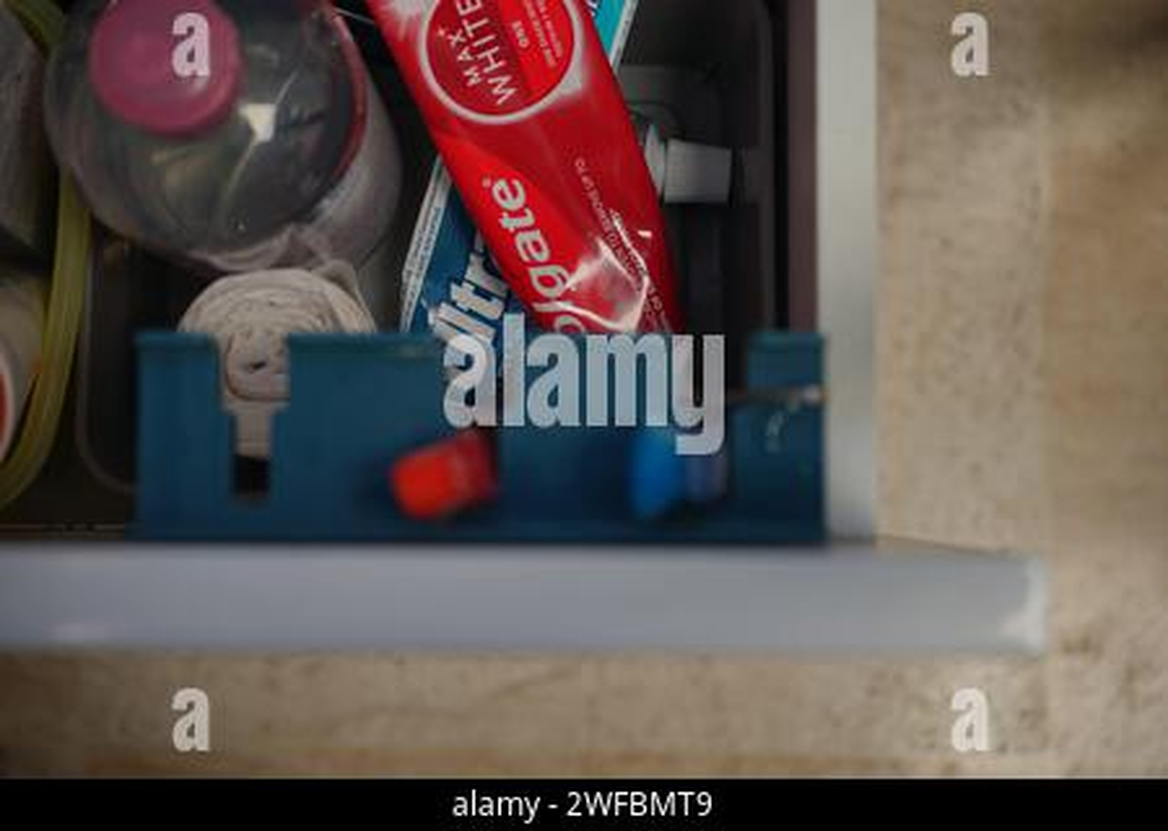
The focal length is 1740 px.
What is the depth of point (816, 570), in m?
0.492
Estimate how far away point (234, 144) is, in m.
0.696
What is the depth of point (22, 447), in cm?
71.1
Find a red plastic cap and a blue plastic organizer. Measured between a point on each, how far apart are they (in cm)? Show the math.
Red plastic cap: at (445, 479), depth ≈ 52.3 cm
Blue plastic organizer: at (406, 416), depth ≈ 53.8 cm
Offset across the image ≈ 2.3 cm
Depth offset = 53.8 - 52.3 = 1.5 cm
Distance = √(offset across the image² + depth offset²) = √(2.3² + 1.5²) = 2.7 cm
